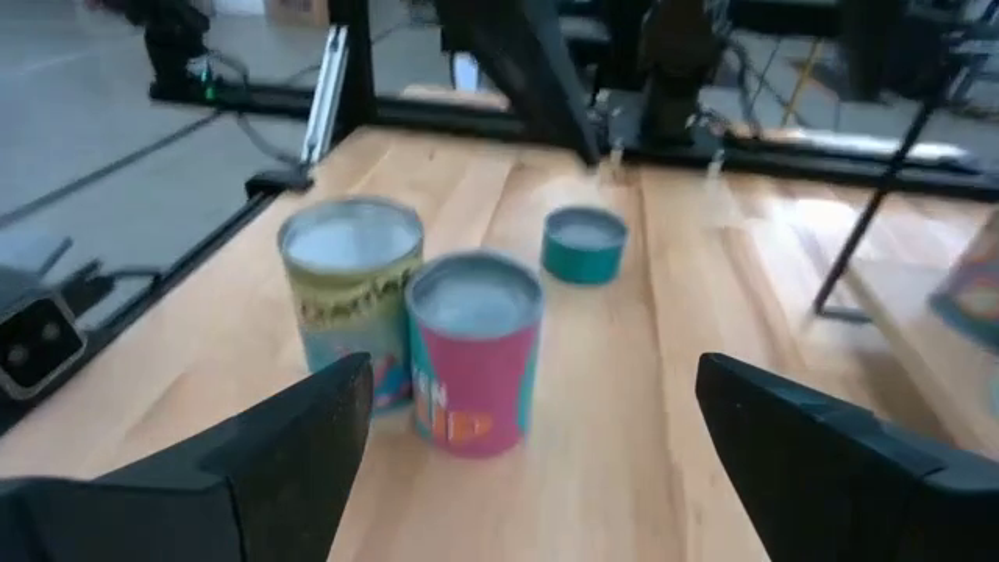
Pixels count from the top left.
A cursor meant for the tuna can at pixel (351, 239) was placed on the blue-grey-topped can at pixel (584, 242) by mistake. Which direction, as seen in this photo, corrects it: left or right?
Left
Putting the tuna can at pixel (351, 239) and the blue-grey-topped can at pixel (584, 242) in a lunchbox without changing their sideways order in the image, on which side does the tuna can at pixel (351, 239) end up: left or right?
Left
